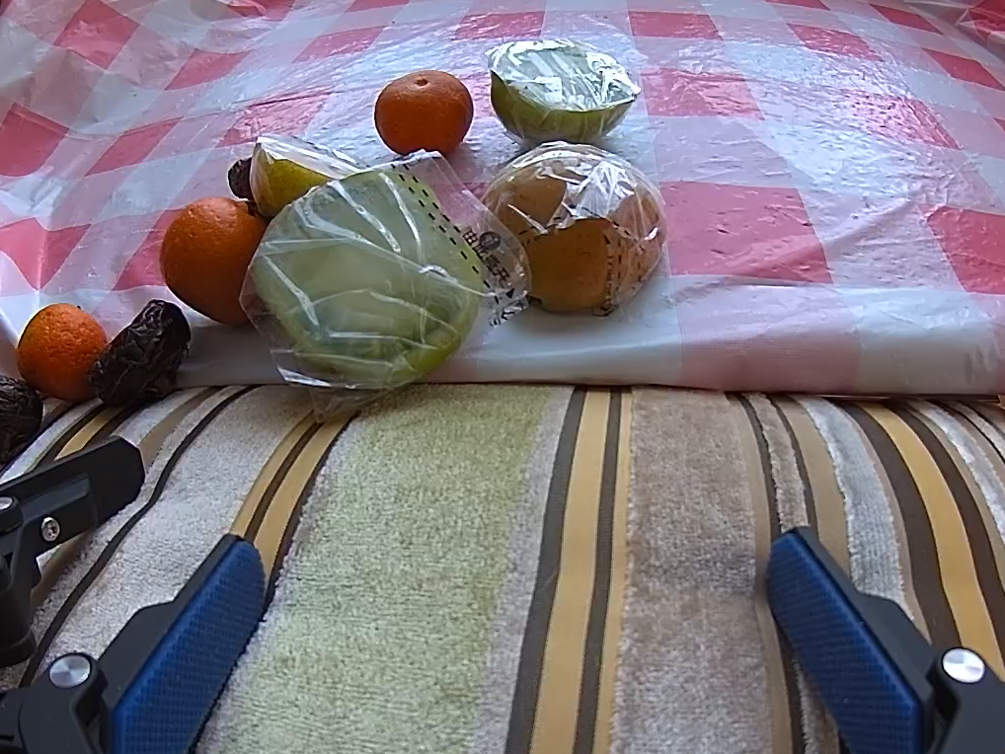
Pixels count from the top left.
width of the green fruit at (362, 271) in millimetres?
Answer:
53 mm
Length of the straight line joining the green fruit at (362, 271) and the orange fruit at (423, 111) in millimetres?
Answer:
107 mm
